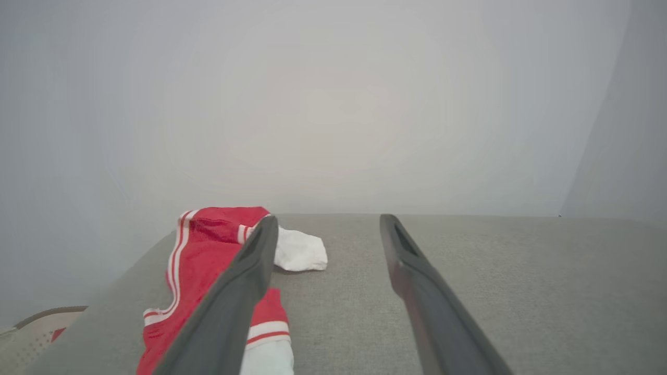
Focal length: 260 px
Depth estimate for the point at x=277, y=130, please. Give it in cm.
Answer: 64.7 centimetres.
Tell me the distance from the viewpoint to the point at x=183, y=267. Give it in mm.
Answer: 294 millimetres.
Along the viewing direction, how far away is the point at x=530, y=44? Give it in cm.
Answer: 57.9 centimetres.
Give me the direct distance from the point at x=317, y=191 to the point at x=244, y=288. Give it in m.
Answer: 0.636 metres.
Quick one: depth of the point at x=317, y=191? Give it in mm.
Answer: 706 millimetres.
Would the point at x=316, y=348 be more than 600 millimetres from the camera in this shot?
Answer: Nope.
